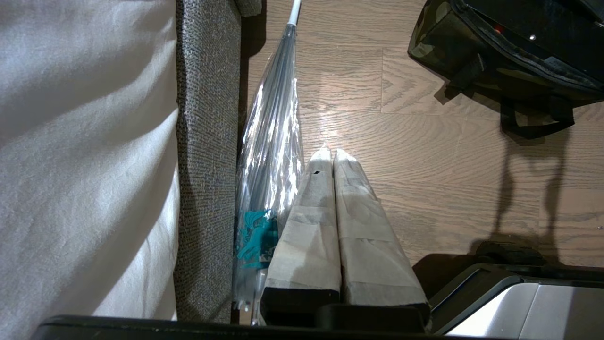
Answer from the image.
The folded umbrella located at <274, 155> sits 56.2 centimetres from the camera.
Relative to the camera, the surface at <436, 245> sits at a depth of 59.3 centimetres.
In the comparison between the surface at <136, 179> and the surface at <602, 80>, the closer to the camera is the surface at <136, 179>.
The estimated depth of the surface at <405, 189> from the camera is 59.7 centimetres.
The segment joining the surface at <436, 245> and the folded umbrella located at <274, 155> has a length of 35.7 centimetres.
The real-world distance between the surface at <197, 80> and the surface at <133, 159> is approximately 13.1 centimetres.
